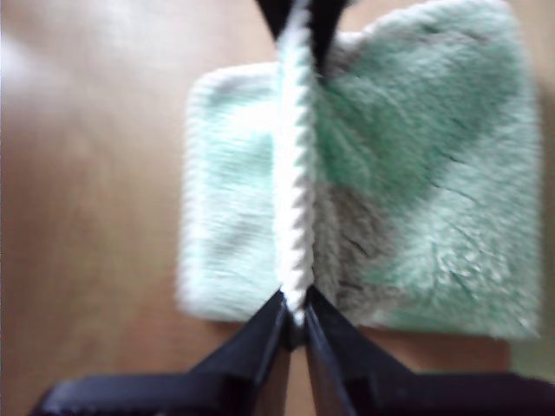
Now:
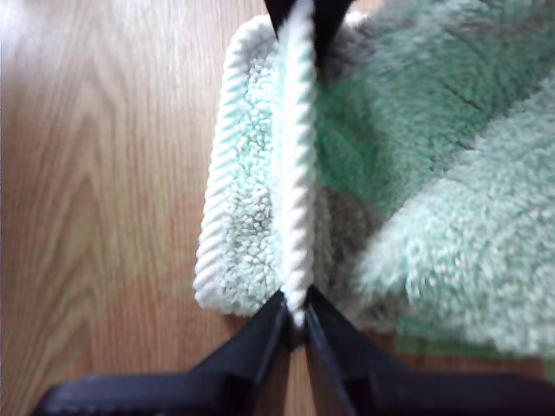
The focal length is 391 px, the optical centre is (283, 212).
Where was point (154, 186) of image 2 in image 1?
[141, 215]
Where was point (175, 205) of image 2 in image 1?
[159, 231]
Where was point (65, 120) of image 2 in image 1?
[60, 159]
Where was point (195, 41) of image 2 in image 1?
[172, 89]
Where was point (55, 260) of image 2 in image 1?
[56, 281]
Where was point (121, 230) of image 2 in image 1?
[114, 254]
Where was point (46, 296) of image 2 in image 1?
[49, 313]
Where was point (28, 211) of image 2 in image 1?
[30, 240]
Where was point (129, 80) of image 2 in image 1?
[116, 123]
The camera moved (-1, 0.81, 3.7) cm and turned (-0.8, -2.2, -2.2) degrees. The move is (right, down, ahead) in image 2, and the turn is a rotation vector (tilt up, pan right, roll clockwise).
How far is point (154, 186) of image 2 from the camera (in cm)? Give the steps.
Match in image 1: (141, 215)
Lens distortion: small
Corrected for the turn = (141, 215) rotated by (0.8, 2.2, 2.2) degrees = (158, 204)
Parallax in y = 204 − 186 = 18 px
Pixels from centre = 204 − 212 = -8 px
Depth = (focal length × move down − pixels from centre × move ahead) / parallax = (391 × 0.81 − (-8) × 3.7) / 18 = (316.71 − (-29.6)) / 18 = 346.31 / 18 = 19.2 cm
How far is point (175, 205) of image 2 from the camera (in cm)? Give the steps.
Match in image 1: (159, 231)
Lens distortion: small
Corrected for the turn = (159, 231) rotated by (0.8, 2.2, 2.2) degrees = (175, 221)
Parallax in y = 221 − 205 = 16 px
Pixels from centre = 221 − 212 = 9 px
Depth = (focal length × move down − pixels from centre × move ahead) / parallax = (391 × 0.81 − 9 × 3.7) / 16 = (316.71 − 33.3) / 16 = 283.41 / 16 = 17.7 cm
